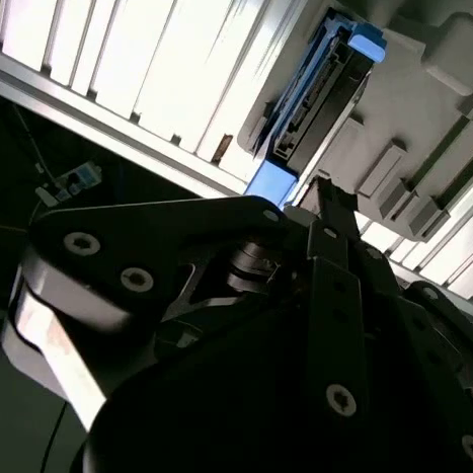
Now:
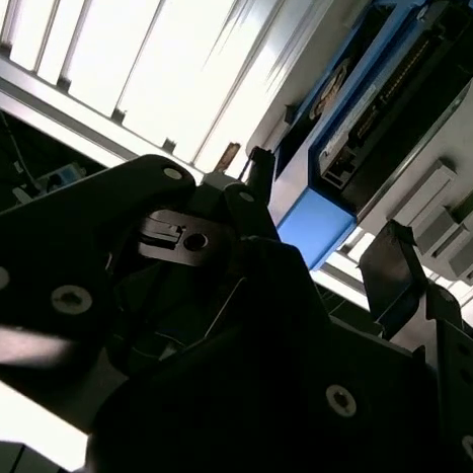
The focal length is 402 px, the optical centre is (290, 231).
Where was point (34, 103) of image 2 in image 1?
[69, 111]
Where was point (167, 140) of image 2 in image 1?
[174, 135]
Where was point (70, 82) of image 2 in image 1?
[96, 93]
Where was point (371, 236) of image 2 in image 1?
hidden
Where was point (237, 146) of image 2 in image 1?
[230, 137]
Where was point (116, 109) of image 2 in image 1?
[133, 112]
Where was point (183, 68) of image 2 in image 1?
[184, 77]
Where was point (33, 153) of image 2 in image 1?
[53, 154]
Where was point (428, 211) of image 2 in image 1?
[386, 182]
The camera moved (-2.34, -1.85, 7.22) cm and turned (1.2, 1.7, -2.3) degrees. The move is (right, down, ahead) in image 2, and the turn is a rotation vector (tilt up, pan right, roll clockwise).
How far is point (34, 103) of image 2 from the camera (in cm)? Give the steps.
Same point in image 1: (69, 111)
Lens distortion: small
Corrected for the turn = (69, 111) rotated by (-1.2, -1.7, 2.3) degrees = (60, 109)
Shift in x = 60 - 34 = 26 px
Pixels from centre = 60 - 290 = -230 px
Depth = (focal length × move right - pixels from centre × move ahead) / shift = (402 × (-2.34) - (-230) × 7.22) / 26 = (-940.68 - (-1660.6)) / 26 = 719.92 / 26 = 27.7 cm
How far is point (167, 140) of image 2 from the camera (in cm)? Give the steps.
Same point in image 1: (174, 135)
Lens distortion: small
Corrected for the turn = (174, 135) rotated by (-1.2, -1.7, 2.3) degrees = (165, 138)
Shift in x = 165 - 167 = -2 px, too small to triangulate
Depth ≈ 29.0 cm
